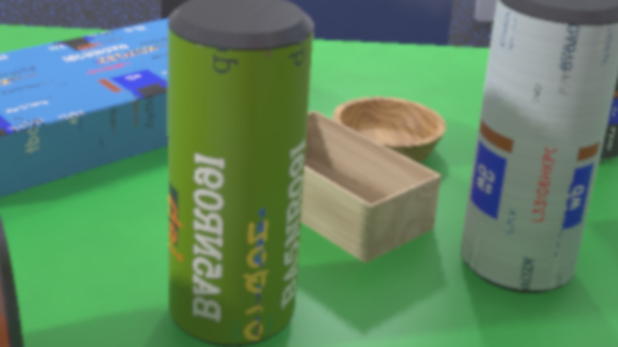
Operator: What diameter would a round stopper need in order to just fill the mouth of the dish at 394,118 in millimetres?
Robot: 57
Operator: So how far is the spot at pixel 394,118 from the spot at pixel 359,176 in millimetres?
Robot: 79
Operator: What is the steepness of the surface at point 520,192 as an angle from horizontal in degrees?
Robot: 90
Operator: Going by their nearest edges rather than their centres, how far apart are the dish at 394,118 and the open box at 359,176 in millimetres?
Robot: 14
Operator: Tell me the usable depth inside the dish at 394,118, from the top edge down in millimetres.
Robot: 13
